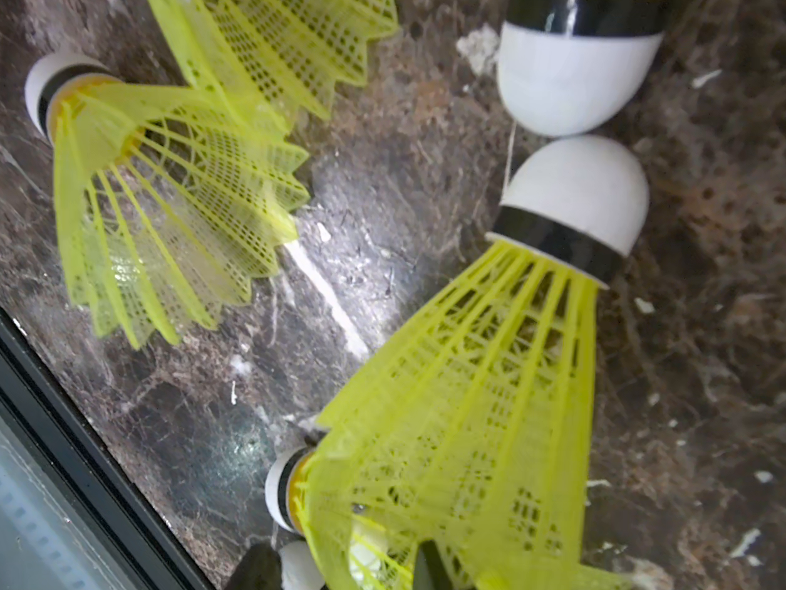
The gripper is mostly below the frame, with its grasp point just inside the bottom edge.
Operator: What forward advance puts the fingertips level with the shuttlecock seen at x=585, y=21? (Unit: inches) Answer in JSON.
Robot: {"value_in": 0.7}
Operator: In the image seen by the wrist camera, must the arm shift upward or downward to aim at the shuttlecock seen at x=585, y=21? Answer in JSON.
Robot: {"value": "up"}
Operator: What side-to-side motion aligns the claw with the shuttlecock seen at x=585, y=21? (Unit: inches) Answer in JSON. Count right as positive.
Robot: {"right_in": 1.4}
